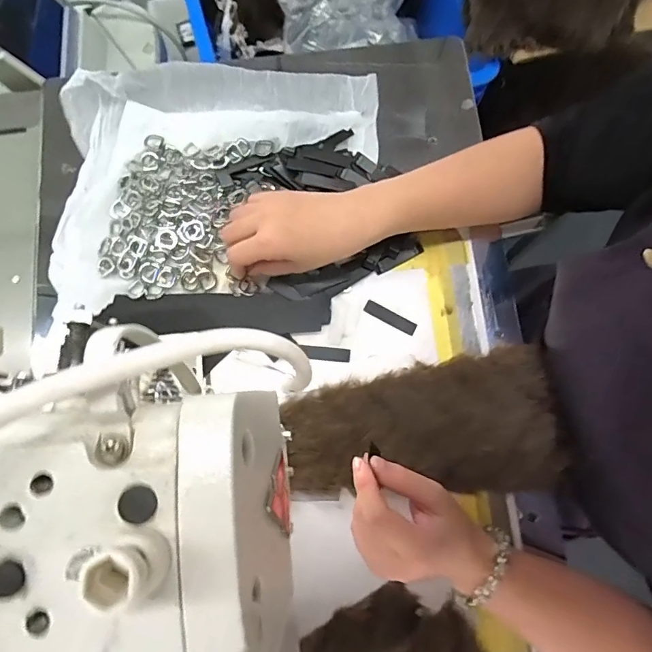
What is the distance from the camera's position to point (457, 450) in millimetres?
377

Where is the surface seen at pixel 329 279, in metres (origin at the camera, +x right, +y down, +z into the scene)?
(0.004, -0.044, 0.416)

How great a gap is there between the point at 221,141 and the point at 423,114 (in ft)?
0.699

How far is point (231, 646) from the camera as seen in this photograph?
137mm

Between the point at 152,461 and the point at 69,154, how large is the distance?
1.422ft

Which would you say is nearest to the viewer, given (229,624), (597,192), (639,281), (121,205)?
(229,624)

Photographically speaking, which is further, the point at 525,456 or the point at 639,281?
the point at 525,456

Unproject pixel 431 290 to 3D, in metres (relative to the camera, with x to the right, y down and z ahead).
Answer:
(0.101, -0.034, 0.426)

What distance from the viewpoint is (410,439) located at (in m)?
0.377

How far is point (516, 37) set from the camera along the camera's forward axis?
0.545 meters

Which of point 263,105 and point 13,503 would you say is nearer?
point 13,503

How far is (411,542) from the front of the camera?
284 mm

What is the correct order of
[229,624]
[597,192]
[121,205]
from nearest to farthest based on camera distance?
[229,624] → [597,192] → [121,205]

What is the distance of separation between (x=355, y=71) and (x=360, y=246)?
0.232 m

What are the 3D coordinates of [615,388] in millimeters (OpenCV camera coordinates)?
(195, 42, 300)

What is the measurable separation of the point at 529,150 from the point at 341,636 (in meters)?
0.427

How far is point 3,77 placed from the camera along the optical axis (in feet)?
1.637

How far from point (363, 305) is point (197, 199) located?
195 millimetres

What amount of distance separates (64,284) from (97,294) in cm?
2.8

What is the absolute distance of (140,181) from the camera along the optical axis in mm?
441

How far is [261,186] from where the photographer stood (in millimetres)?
439

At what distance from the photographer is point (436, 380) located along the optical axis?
1.291 ft

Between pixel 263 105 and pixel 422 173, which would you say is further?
pixel 263 105
